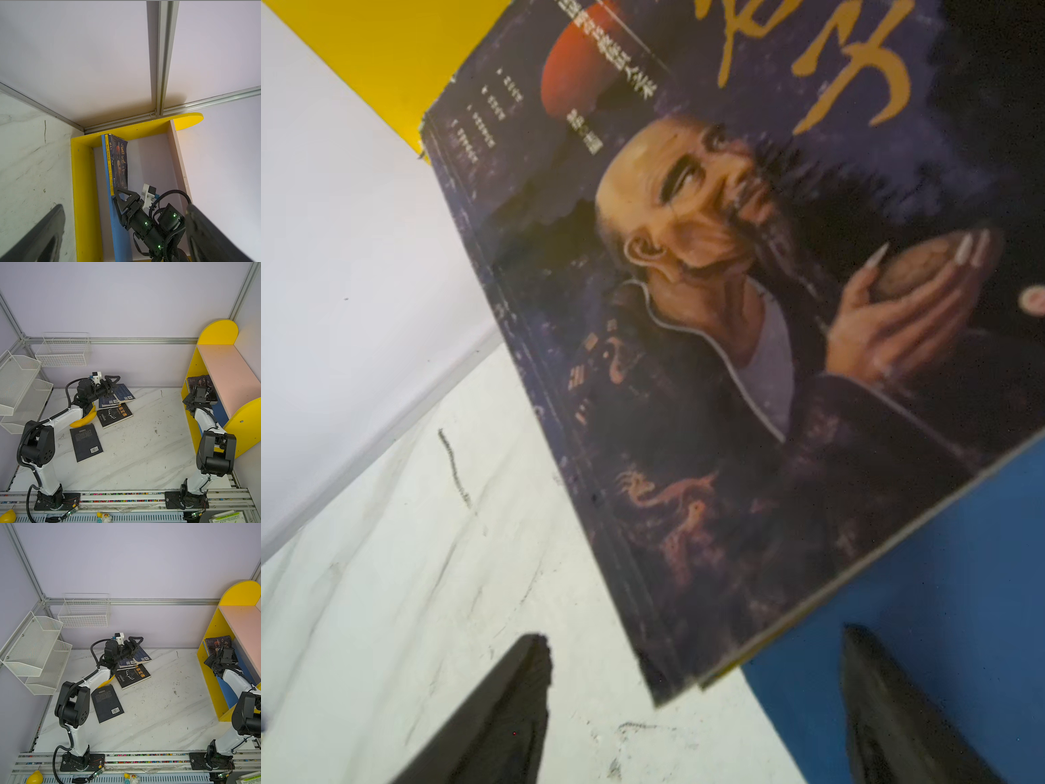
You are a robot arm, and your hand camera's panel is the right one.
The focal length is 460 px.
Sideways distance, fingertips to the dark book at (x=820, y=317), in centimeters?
right 2.7 centimeters
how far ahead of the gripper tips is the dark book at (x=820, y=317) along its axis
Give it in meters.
0.025 meters
